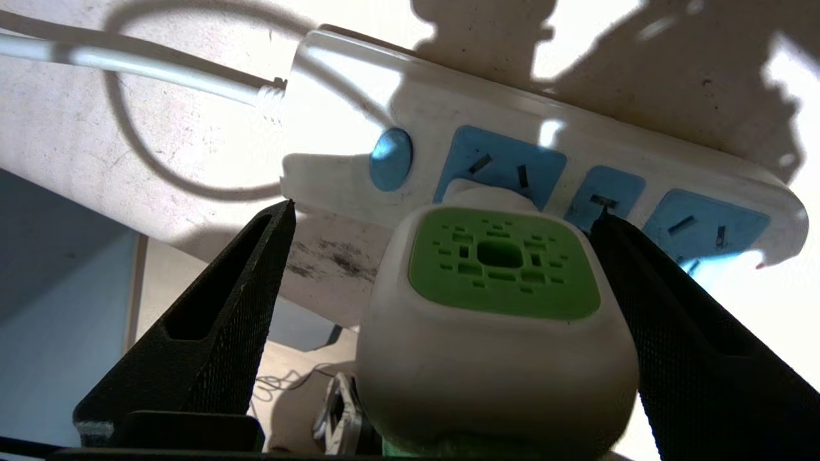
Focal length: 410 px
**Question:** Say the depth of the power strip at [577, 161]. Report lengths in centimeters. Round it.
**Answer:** The power strip at [577, 161] sits about 13 cm away.

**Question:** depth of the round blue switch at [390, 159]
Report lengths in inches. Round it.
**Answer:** The camera is 5 in from the round blue switch at [390, 159].

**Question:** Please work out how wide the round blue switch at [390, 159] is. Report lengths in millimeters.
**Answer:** I'd put it at 13 mm.

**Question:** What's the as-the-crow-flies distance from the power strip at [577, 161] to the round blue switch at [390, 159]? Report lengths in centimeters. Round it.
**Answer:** It's about 6 cm.

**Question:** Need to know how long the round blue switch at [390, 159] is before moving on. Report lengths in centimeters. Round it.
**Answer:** It measures roughly 2 cm.

